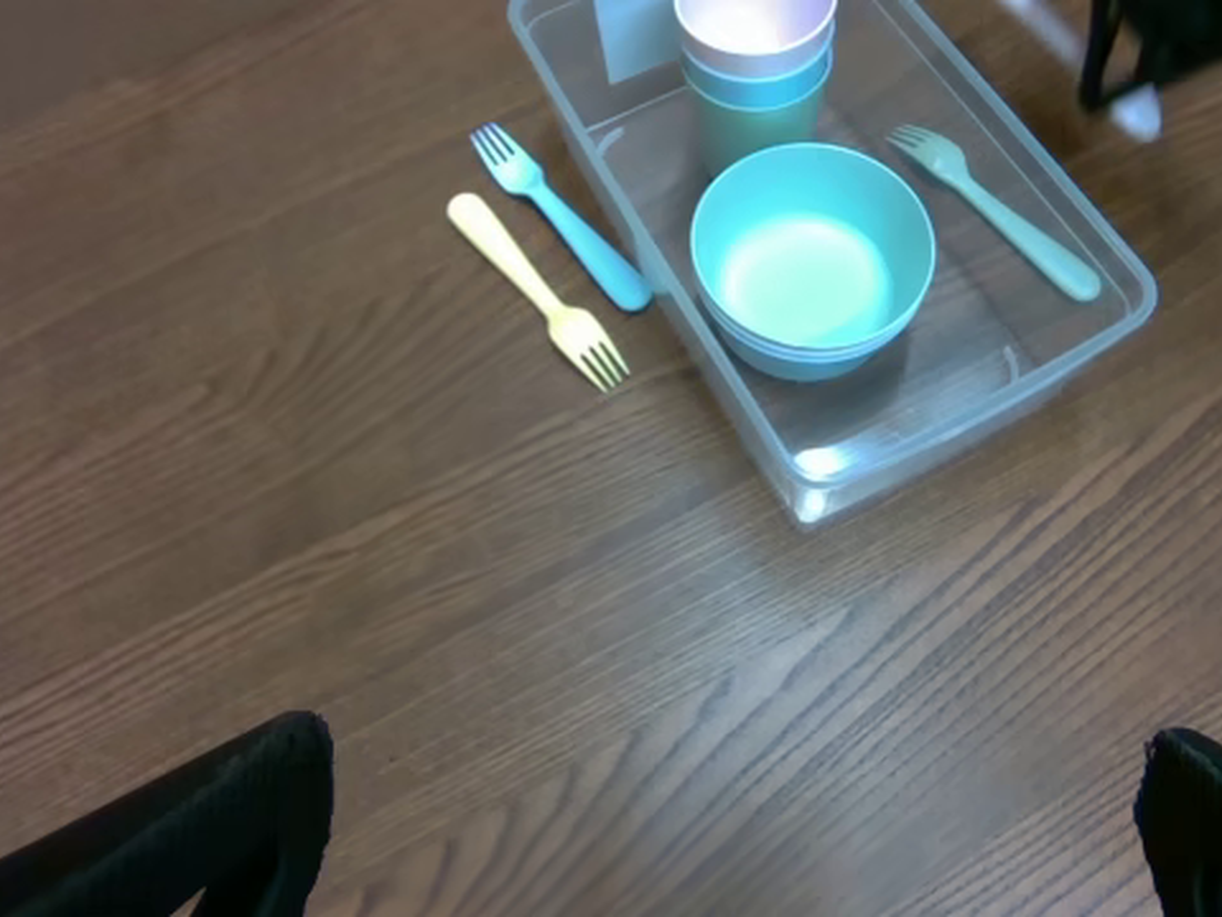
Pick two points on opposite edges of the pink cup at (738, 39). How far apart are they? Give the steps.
Real size ~ 6.8 cm
Edges: (683, 39), (828, 39)
Size in pixels = 828 - 683 = 145 px
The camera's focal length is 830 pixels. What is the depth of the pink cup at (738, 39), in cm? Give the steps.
Depth = focal length * real size / size in pixels = 830 * 6.8 / 145 = 38.9 cm
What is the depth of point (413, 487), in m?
0.431
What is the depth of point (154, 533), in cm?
42.5
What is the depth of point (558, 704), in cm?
39.0
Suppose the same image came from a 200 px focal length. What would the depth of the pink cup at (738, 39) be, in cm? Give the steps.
Depth = focal length * real size / size in pixels = 200 * 6.8 / 145 = 9.4 cm
